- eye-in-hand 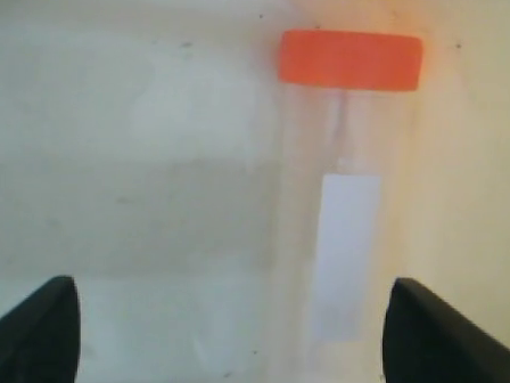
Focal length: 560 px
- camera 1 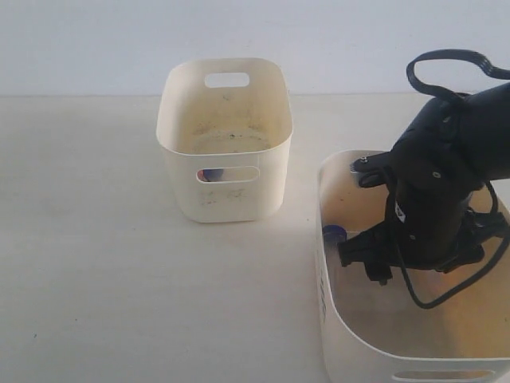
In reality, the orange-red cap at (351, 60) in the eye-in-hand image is 1.3 centimetres wide.
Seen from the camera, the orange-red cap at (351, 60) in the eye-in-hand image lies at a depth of 13.0 centimetres.
